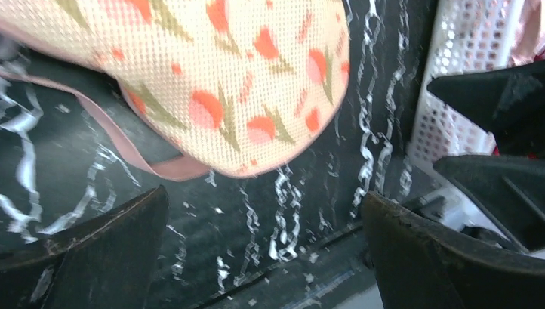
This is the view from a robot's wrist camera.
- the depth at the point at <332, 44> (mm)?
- Maybe 258 mm.
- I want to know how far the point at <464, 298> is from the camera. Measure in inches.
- About 2.7 in from the camera.
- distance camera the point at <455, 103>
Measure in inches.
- I'd estimate 10.6 in.
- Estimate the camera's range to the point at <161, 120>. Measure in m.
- About 0.204 m.
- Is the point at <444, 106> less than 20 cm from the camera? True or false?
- False
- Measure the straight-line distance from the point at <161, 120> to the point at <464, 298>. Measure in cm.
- It's about 18.2 cm.
